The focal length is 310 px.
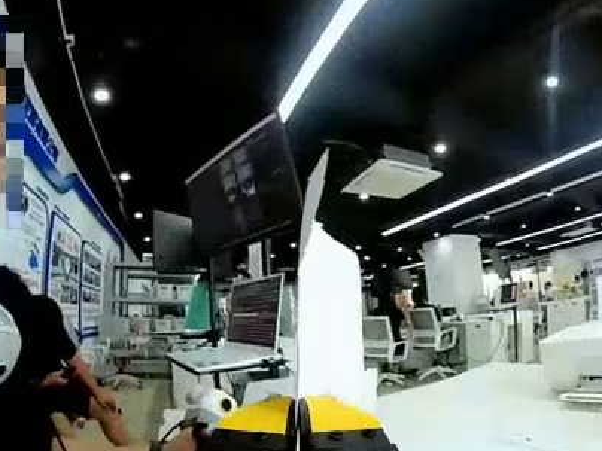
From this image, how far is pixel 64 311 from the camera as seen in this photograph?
236.1 centimetres

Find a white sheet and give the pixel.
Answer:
(331, 319)

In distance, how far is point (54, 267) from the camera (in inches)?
85.89

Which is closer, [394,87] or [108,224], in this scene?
[394,87]

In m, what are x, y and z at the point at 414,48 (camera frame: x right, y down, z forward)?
(0.900, -1.434, 2.100)

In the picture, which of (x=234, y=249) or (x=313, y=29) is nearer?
(x=234, y=249)

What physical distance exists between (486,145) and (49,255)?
185.85 inches

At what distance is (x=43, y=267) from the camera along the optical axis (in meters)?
1.958

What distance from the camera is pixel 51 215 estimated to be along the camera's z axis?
2133mm

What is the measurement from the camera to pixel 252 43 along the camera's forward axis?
6.946 ft

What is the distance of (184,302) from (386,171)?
11.631 ft

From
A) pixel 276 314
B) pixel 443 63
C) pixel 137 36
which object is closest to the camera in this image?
pixel 276 314

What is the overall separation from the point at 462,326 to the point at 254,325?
332.2 centimetres

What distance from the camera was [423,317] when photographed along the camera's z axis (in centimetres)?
348.7

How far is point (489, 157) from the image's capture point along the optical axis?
344.8 centimetres

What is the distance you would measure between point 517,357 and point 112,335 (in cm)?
542.4

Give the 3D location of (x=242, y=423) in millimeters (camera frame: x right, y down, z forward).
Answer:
(-18, 61, 82)

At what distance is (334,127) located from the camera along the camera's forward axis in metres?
3.163
